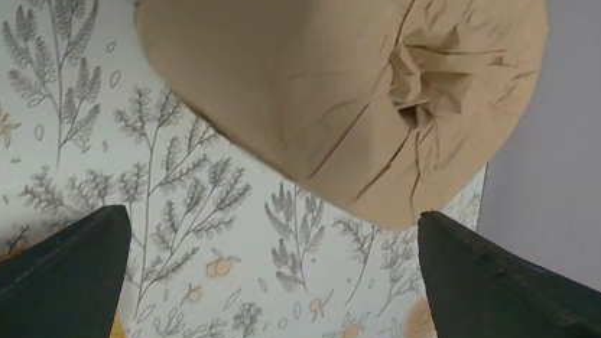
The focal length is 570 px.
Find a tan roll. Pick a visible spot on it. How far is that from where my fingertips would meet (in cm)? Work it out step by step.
Where the fingertips would meet: at (271, 224), depth ≈ 14.9 cm
Tan roll: at (346, 35), depth ≈ 15.0 cm
Forward = object depth - fingertip depth = 15.0 - 14.9 = 0.1 cm
Right of the fingertips ≈ 2.0 cm
Down from the fingertips ≈ -5.0 cm
Total distance = √(forward² + right² + down²) = √(0.1² + 2.0² + (-5.0)²) = 5.4 cm
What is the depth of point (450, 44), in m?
0.17
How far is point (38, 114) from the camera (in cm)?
22.4
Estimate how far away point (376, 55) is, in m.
0.16
